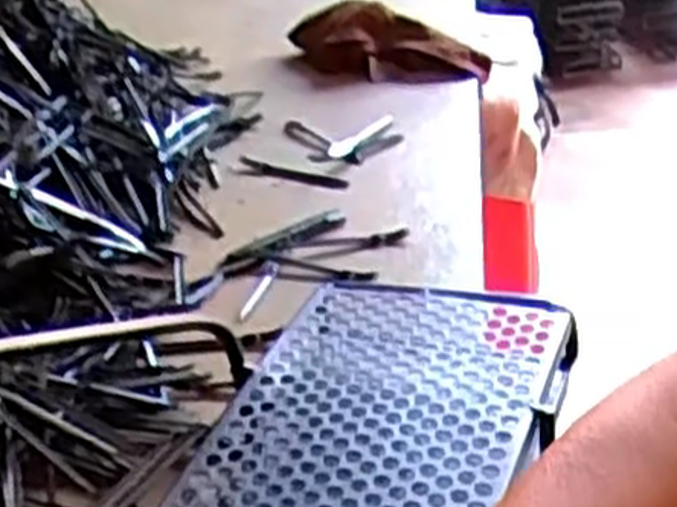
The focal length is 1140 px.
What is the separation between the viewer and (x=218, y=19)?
1.11 meters

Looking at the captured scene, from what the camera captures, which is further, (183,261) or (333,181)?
(333,181)

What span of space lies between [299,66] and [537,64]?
0.41 metres

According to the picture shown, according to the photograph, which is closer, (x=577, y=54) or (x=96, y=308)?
(x=96, y=308)

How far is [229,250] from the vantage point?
0.80m

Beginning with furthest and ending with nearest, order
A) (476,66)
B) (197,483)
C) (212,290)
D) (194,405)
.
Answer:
(476,66)
(212,290)
(194,405)
(197,483)

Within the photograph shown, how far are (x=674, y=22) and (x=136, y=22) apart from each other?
131.7 cm

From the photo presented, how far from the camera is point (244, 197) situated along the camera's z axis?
2.801 ft

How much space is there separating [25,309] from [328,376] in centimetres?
23.9

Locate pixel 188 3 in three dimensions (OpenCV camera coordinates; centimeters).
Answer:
(-15.0, -25.1, 114.3)

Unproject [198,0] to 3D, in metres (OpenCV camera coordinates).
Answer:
(-0.138, -0.251, 1.132)

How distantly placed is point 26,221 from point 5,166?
3.8cm

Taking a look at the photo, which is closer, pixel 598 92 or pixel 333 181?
pixel 333 181

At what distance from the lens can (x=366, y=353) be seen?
57.2 cm

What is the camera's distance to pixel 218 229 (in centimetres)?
82.3

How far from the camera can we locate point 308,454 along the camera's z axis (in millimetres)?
512

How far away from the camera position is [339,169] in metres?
0.88

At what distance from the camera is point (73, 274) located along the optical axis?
0.72 m

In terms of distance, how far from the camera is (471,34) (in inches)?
51.20

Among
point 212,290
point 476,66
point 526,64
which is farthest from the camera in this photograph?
point 526,64

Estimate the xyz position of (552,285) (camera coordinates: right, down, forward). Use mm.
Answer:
(384, 58, 2027)

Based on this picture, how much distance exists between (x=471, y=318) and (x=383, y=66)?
45.8cm

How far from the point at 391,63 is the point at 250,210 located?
0.24 m
